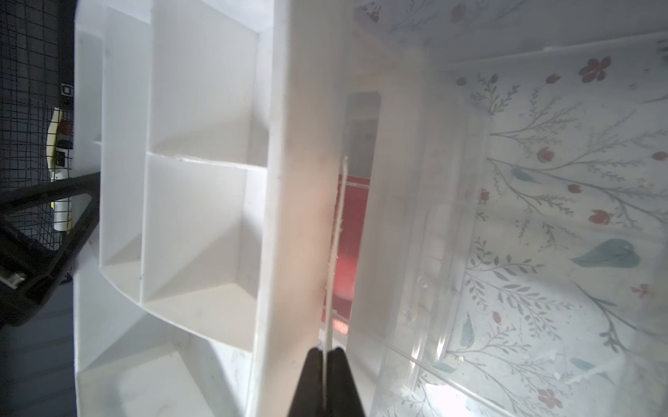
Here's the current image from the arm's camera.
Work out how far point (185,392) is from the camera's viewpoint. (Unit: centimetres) 18.0
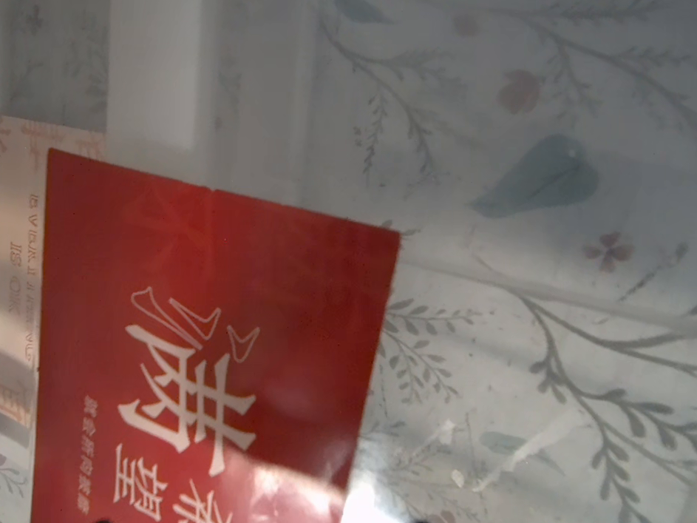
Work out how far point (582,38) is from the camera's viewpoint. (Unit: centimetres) 15.2
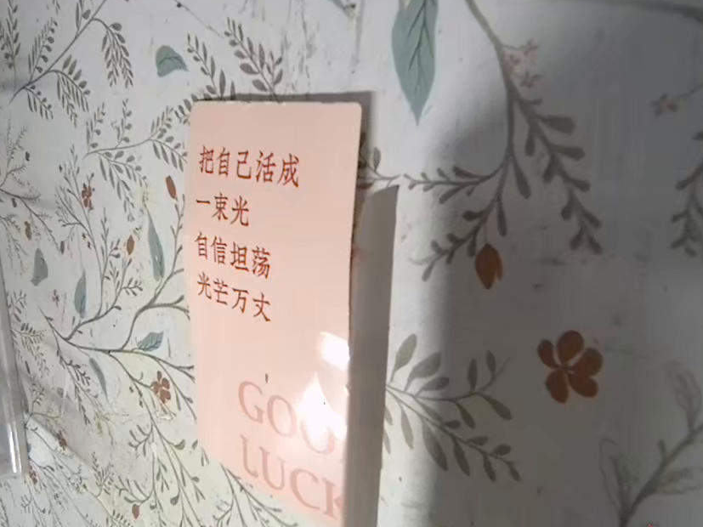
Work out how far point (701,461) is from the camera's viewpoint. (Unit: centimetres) 12.1
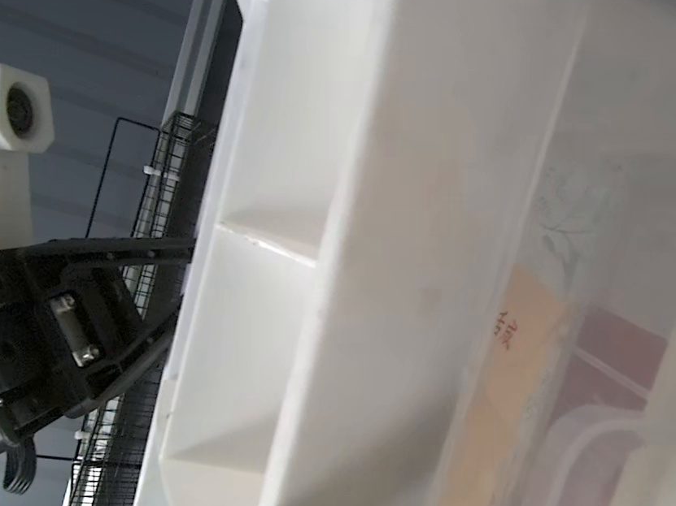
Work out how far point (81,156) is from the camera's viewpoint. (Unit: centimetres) 65.7
